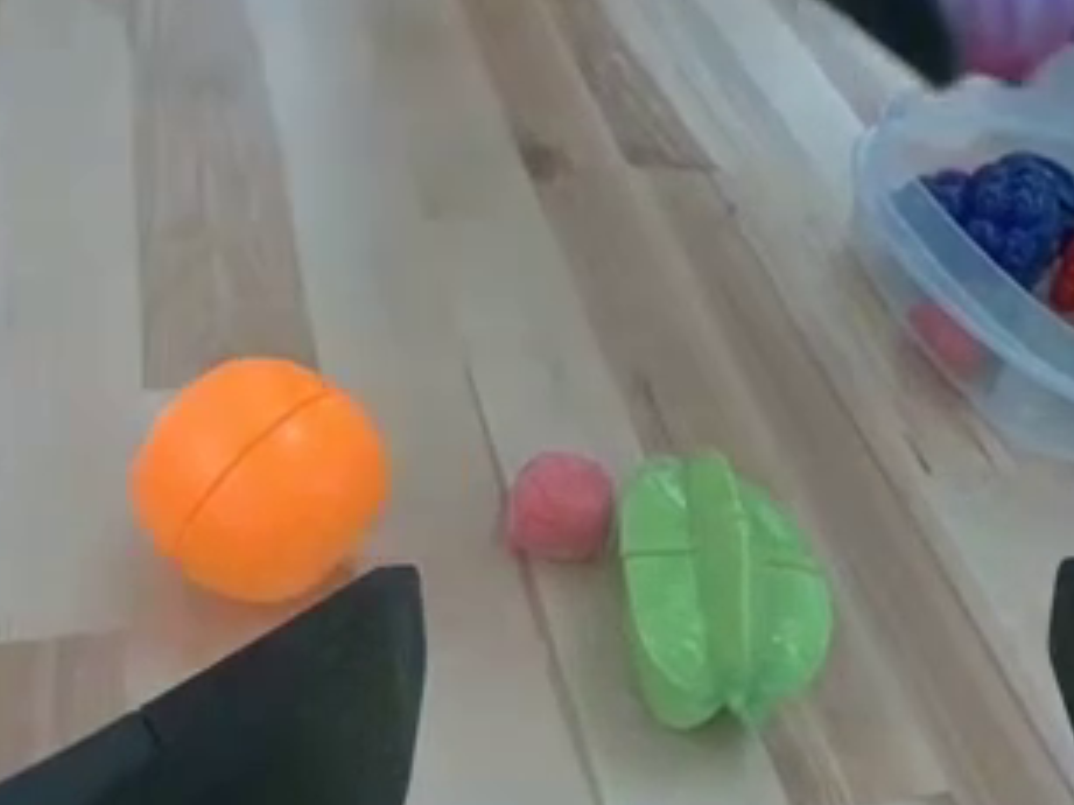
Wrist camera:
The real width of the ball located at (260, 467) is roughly 5 cm.
